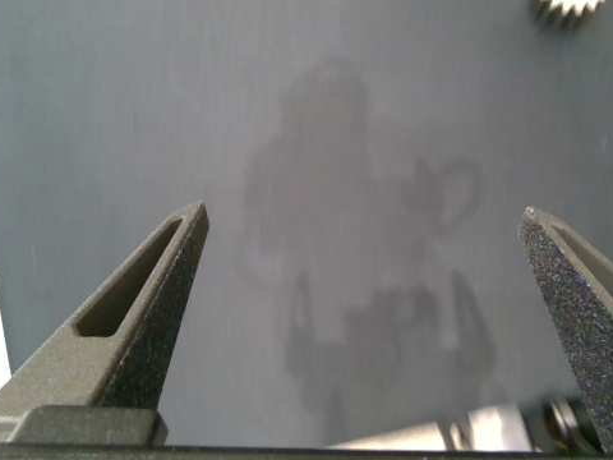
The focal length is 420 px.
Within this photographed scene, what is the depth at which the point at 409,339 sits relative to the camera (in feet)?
0.878

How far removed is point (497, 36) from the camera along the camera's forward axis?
0.897 feet

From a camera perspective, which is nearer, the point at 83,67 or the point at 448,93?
the point at 448,93

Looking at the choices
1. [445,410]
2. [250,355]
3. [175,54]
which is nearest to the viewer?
[445,410]

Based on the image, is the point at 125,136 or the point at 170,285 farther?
the point at 125,136

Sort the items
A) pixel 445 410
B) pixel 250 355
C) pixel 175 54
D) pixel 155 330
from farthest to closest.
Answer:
1. pixel 175 54
2. pixel 250 355
3. pixel 445 410
4. pixel 155 330

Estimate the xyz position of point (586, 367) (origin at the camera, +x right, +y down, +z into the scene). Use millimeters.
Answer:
(62, 31, 88)

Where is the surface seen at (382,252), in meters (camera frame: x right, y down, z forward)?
(0.051, 0.015, 0.276)

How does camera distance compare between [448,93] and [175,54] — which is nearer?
[448,93]

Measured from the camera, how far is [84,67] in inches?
12.91

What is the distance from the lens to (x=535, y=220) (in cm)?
11.3

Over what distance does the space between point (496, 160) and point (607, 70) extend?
9.3cm

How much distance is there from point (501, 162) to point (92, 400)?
0.874 feet

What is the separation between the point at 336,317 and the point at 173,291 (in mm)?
193

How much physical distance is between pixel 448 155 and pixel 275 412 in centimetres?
20.8

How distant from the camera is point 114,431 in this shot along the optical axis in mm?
61

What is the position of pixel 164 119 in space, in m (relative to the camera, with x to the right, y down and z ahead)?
(-0.105, -0.082, 0.313)

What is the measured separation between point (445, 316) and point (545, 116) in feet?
0.483

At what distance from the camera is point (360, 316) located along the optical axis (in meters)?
0.275

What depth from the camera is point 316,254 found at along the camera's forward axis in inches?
11.18

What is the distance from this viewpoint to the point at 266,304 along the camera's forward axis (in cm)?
28.7

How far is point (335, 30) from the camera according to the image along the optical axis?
29.5 centimetres

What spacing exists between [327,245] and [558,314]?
190mm
